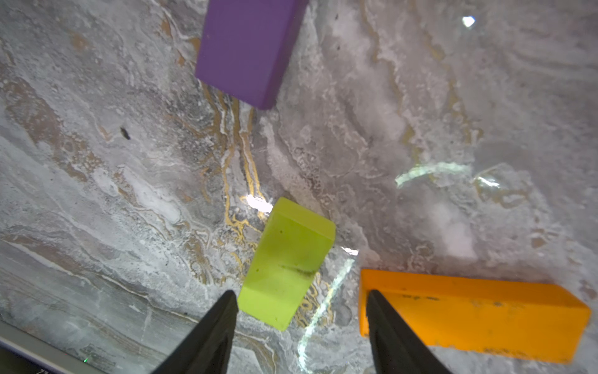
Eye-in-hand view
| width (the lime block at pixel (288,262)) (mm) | 29 |
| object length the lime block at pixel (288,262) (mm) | 63 |
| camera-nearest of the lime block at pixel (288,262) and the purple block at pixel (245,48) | purple block |
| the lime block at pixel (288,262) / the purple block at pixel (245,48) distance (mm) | 83 |
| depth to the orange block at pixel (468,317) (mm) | 91 |
